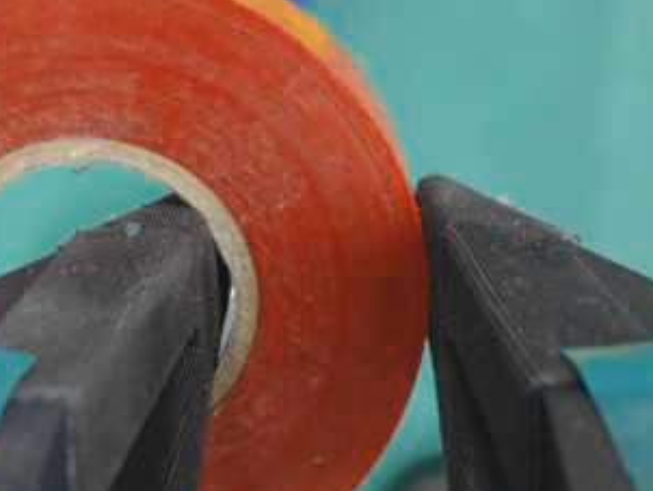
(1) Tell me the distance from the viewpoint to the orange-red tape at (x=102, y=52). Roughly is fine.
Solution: Maybe 14cm.
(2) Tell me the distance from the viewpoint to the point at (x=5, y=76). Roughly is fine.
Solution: Maybe 14cm.
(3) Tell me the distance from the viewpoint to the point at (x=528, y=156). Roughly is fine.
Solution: Maybe 39cm.
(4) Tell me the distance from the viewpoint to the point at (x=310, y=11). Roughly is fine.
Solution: Maybe 38cm.
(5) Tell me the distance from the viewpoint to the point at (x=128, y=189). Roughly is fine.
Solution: Maybe 38cm.
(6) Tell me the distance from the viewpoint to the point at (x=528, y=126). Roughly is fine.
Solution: Maybe 39cm.
